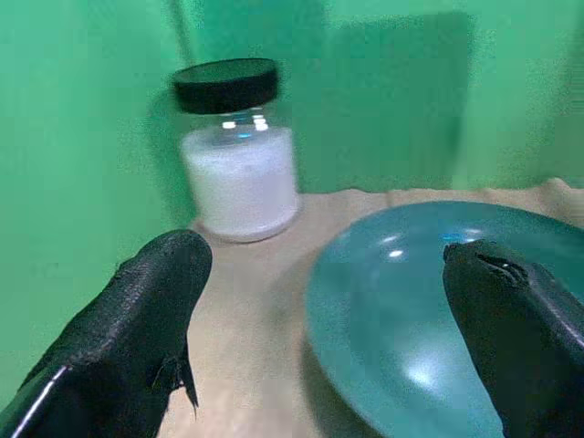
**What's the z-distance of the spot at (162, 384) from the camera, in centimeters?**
The depth is 7.1 cm.

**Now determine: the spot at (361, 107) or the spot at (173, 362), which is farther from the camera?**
The spot at (361, 107) lies farther out.

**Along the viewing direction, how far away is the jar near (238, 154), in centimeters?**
The jar near (238, 154) sits about 33.4 cm away.

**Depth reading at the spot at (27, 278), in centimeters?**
It's 22.9 cm away.

